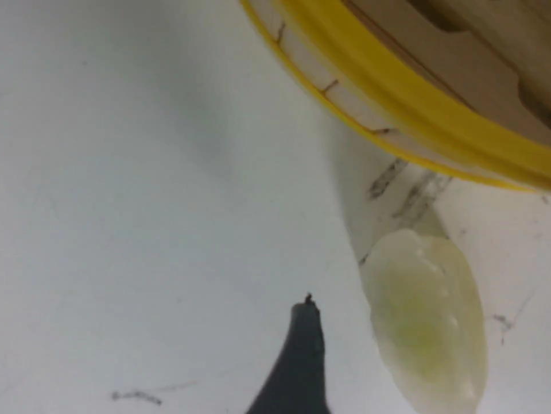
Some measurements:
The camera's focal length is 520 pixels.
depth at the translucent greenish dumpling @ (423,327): 151 millimetres
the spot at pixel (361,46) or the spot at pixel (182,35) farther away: the spot at pixel (182,35)
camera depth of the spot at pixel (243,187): 165 millimetres
